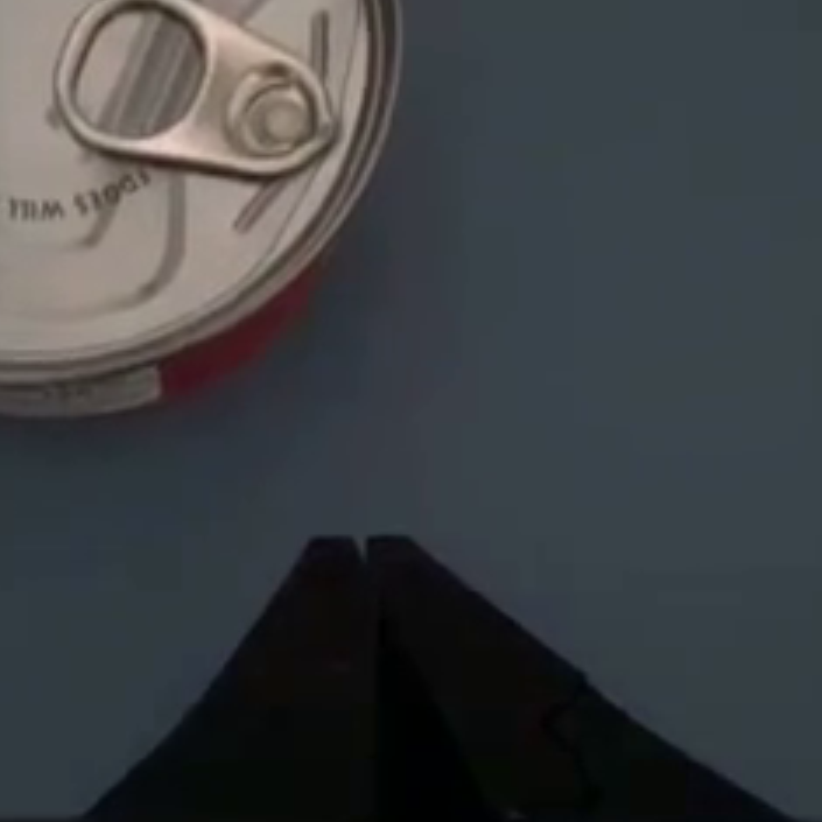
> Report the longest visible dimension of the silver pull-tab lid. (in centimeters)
3.2 cm.
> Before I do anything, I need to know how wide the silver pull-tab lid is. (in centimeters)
1.9 cm.
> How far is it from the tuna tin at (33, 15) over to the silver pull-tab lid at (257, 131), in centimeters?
3.0 cm.
